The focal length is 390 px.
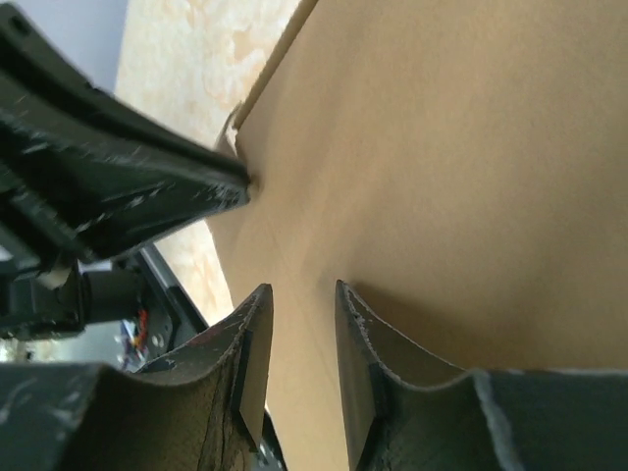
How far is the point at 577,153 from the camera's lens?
0.10 metres

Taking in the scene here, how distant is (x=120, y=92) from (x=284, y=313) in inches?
20.20

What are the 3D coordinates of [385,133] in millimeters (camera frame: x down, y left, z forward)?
(-40, -27, 146)

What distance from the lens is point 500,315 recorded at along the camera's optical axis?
0.12 meters

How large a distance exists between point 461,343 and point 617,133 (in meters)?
0.07

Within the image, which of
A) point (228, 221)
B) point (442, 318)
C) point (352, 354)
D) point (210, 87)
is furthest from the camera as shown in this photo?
point (210, 87)

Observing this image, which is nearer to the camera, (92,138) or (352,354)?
(352,354)

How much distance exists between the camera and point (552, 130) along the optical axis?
0.11 meters

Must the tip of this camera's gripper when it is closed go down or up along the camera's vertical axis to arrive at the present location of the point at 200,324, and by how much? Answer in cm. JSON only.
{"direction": "down", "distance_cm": 6.5}

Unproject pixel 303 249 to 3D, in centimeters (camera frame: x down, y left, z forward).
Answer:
(0.5, 0.5, 17.6)

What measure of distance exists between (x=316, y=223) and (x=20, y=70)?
13.5 centimetres

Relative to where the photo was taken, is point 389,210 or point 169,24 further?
point 169,24

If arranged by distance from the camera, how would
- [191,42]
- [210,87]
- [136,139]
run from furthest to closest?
[191,42] > [210,87] > [136,139]

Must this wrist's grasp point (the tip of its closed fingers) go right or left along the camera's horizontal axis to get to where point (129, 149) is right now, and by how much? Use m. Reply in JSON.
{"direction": "left", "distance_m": 0.074}

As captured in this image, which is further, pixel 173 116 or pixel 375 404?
pixel 173 116

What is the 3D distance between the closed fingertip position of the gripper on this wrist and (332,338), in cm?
2.7

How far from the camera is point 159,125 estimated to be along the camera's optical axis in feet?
0.60

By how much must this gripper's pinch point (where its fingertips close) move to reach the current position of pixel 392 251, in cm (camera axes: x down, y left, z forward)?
(-1.5, -3.3, -0.7)

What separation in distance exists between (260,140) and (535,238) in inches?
5.54

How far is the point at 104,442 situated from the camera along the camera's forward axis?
0.03 m

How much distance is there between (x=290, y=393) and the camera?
18.0cm

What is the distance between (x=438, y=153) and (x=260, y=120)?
10.6 centimetres

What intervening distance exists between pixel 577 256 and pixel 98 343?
631 mm

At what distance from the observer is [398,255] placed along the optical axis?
0.14m

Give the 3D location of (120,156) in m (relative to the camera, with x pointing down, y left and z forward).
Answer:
(-0.034, 0.080, 0.158)

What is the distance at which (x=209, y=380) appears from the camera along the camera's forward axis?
0.06 meters

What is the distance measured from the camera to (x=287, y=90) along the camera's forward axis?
0.19 meters
